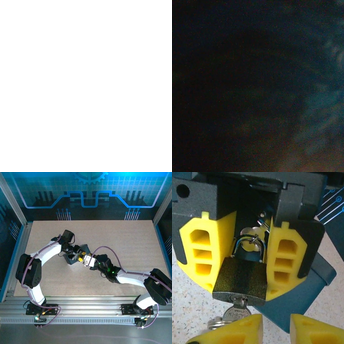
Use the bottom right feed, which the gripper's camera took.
Operator: Relative to the TCP, is the blue-grey box located at <309, 295> off to the right? (Y/N)
Robot: Y
Operator: How far do I shift left or right to line up with the dark padlock located at <240, 278>, in cm? No need to be exact.
Robot: 2 left
Operator: Along the direction of approach, how far does the dark padlock located at <240, 278> lie ahead of the tips, in cm? No need to be exact.
Robot: 2
Operator: How far is it, along the gripper's heading, from the fingertips to the blue-grey box located at <309, 295>, in cm? No need to be exact.
Robot: 6
